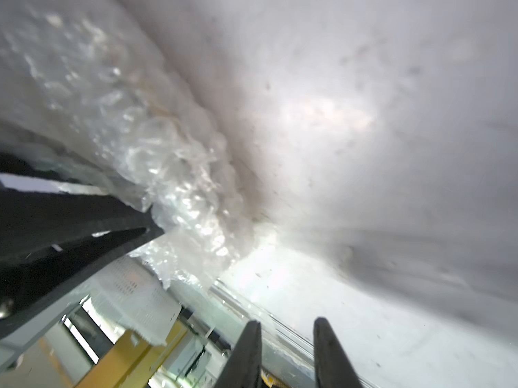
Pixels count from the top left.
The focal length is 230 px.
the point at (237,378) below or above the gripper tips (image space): Below
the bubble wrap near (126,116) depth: 6.2 centimetres
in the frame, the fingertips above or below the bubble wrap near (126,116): Below
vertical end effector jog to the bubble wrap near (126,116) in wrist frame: Up by 8.0 centimetres
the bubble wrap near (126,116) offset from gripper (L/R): Left by 4.3 centimetres
